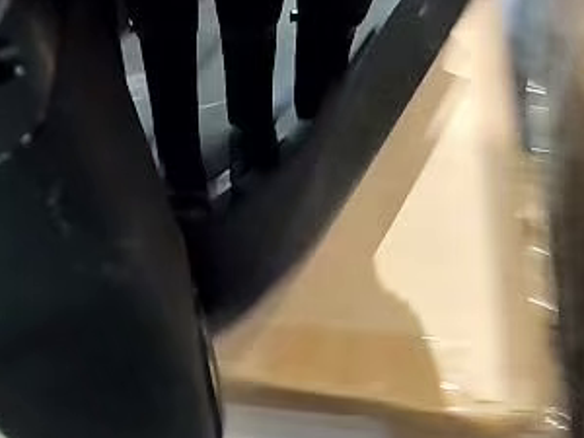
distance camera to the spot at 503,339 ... 10.4 cm
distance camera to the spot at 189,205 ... 8.3 cm
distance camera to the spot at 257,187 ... 9.2 cm
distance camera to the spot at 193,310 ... 7.3 cm
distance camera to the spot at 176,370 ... 7.0 cm
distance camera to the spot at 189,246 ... 7.8 cm
